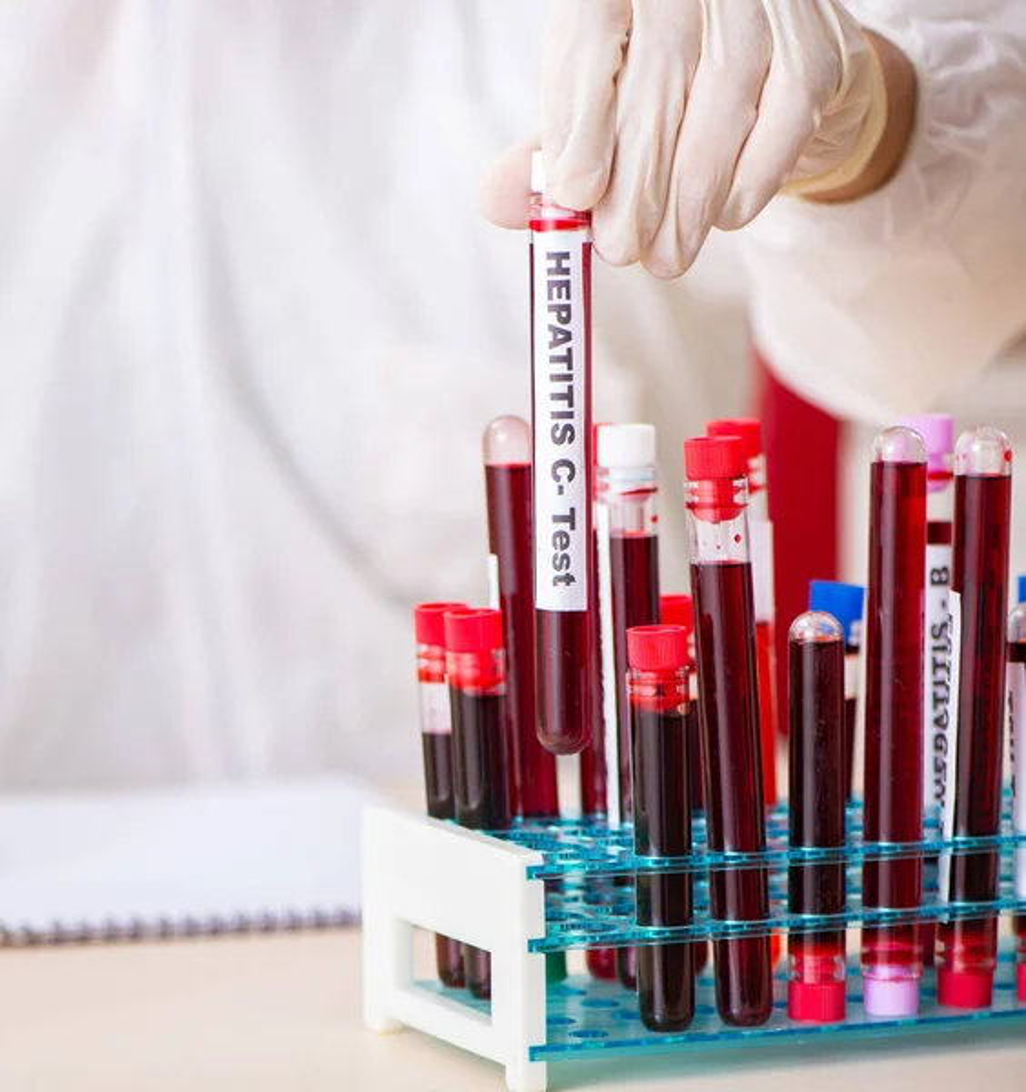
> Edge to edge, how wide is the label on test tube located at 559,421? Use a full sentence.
Edge to edge, the label on test tube located at 559,421 spans 1.2 cm.
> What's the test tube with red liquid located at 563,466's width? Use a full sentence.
To fit around the test tube with red liquid located at 563,466, the fingers should spread 1.4 cm.
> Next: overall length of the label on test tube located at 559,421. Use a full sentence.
The actual length of the label on test tube located at 559,421 is close to 9.9 cm.
